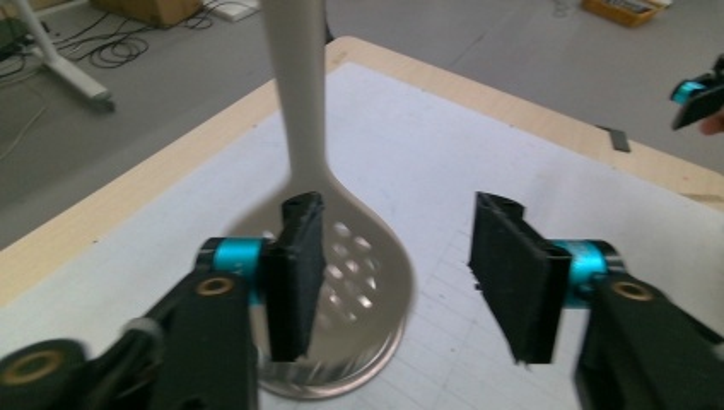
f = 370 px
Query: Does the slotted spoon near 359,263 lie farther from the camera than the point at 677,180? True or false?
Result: False
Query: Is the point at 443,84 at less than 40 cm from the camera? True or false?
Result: False
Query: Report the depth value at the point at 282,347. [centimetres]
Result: 7.4 cm
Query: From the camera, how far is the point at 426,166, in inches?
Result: 16.3 in
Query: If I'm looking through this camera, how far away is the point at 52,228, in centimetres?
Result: 33.5 cm
